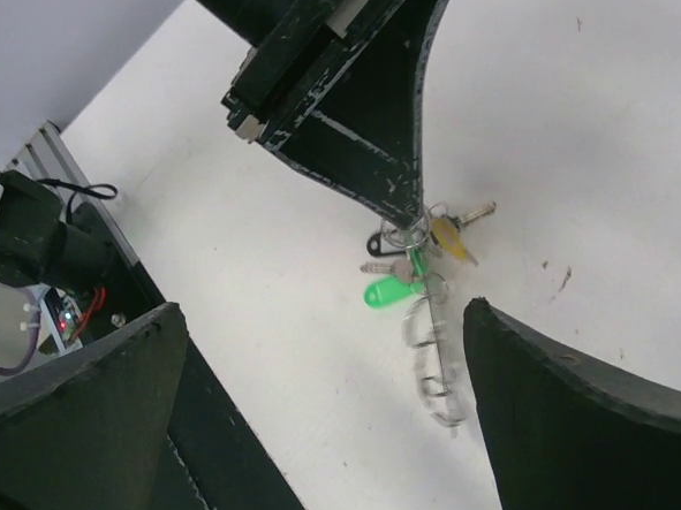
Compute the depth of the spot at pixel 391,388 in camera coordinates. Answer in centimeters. 34.8
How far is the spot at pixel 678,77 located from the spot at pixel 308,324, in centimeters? 31.8
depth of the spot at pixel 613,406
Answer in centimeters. 7.3
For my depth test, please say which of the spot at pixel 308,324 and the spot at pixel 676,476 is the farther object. spot at pixel 308,324
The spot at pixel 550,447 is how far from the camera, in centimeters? 9.1
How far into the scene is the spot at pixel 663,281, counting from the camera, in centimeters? 30.3
